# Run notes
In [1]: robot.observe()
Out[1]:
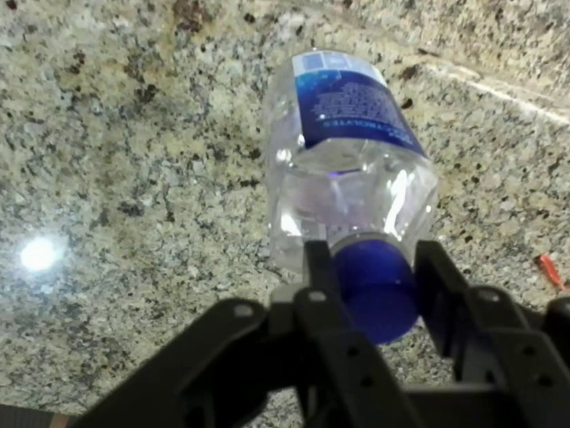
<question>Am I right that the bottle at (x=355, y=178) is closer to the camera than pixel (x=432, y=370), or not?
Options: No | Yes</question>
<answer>Yes</answer>
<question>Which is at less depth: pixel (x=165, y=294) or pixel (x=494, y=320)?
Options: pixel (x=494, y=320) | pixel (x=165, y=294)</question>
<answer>pixel (x=494, y=320)</answer>
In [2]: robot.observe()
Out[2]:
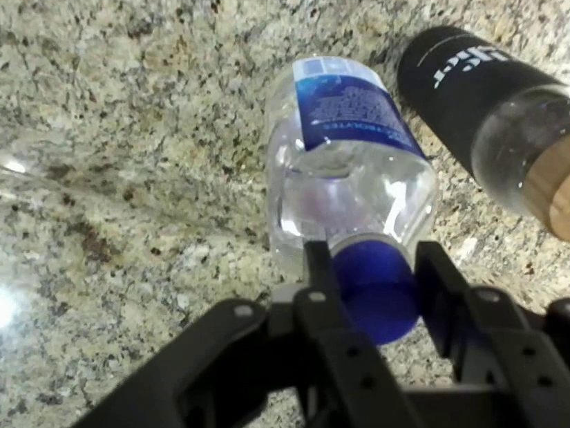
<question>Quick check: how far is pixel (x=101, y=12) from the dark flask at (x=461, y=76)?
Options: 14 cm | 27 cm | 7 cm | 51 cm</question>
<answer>27 cm</answer>
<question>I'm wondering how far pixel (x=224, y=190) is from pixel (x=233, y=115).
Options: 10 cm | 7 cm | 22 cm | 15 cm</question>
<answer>7 cm</answer>
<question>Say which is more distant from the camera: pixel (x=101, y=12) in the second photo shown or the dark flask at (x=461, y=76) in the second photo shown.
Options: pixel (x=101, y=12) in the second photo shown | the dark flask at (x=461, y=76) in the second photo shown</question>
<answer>pixel (x=101, y=12) in the second photo shown</answer>
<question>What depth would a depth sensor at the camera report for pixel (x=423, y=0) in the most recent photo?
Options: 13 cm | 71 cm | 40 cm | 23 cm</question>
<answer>40 cm</answer>
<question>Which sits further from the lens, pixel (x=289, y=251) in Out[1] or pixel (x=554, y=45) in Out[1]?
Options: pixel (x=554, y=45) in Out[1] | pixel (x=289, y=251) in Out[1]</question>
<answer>pixel (x=554, y=45) in Out[1]</answer>
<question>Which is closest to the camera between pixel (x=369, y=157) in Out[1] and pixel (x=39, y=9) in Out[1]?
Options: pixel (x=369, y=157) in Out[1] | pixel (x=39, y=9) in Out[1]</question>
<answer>pixel (x=369, y=157) in Out[1]</answer>
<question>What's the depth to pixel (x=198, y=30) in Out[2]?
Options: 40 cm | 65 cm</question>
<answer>40 cm</answer>
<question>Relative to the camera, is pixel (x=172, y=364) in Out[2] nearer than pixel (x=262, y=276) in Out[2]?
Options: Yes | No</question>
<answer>Yes</answer>
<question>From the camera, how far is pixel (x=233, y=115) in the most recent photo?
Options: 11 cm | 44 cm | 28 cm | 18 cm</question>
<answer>44 cm</answer>
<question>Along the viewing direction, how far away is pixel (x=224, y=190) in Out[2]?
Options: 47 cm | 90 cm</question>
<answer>47 cm</answer>
